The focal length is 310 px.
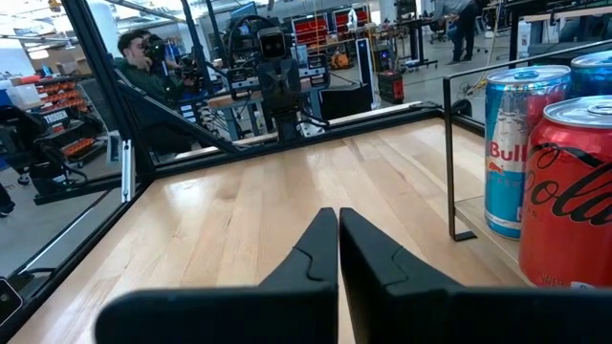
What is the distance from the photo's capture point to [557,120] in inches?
6.62

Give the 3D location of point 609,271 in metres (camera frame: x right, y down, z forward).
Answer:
(0.173, 0.057, 0.174)

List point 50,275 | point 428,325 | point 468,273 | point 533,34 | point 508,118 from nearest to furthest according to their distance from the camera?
point 428,325 < point 508,118 < point 468,273 < point 50,275 < point 533,34

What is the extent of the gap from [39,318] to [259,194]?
1.062ft

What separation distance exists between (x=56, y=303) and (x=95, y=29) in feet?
1.729

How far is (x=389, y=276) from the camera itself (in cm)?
6.2

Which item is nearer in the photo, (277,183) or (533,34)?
(277,183)

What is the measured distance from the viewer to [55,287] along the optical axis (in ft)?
1.364

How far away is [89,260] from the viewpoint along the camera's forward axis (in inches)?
18.00

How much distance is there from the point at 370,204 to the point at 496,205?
0.192 meters

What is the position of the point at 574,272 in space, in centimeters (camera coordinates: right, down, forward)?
(16.2, 6.1, 18.4)

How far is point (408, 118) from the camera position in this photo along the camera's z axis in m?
0.741

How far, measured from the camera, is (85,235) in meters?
0.530

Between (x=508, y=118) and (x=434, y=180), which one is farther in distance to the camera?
(x=434, y=180)

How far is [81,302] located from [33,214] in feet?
11.459

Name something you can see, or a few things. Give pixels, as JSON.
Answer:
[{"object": "person", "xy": [134, 48]}]

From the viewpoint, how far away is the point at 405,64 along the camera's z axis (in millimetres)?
4880

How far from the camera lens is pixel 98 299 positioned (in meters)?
0.364
